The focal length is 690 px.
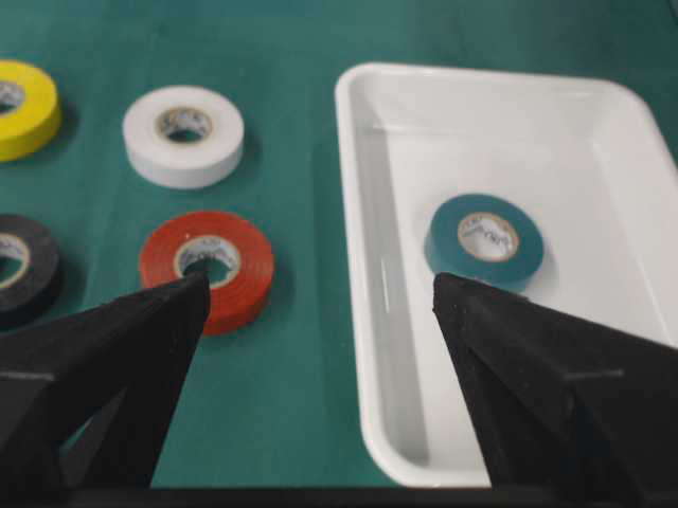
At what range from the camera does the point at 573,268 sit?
0.43 metres

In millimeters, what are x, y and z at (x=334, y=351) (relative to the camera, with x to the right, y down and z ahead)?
(-1, 48, 375)

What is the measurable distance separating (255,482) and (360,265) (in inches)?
4.74

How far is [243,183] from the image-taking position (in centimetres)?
43.9

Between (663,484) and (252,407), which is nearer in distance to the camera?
(663,484)

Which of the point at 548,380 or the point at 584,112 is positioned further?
the point at 584,112

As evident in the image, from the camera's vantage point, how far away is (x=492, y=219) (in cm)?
41.6

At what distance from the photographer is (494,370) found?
116mm

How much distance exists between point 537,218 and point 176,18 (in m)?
0.31

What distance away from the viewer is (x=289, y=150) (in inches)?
18.15

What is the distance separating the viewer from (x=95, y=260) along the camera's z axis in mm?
389

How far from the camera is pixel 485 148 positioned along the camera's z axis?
1.603ft

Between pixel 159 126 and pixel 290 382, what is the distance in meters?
0.19

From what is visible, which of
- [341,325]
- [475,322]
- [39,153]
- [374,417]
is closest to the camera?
[475,322]

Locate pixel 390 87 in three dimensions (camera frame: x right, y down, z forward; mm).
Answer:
(37, -120, 464)

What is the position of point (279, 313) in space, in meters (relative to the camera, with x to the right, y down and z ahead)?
(-0.032, 0.028, 0.384)

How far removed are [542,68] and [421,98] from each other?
0.478ft

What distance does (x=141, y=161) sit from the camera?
1.375 feet

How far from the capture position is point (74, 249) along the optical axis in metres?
0.39

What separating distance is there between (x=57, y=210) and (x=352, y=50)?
258mm

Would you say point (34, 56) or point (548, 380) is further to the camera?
point (34, 56)

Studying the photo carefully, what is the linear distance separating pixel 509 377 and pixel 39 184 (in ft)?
1.23

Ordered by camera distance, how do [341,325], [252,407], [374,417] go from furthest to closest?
[341,325]
[252,407]
[374,417]
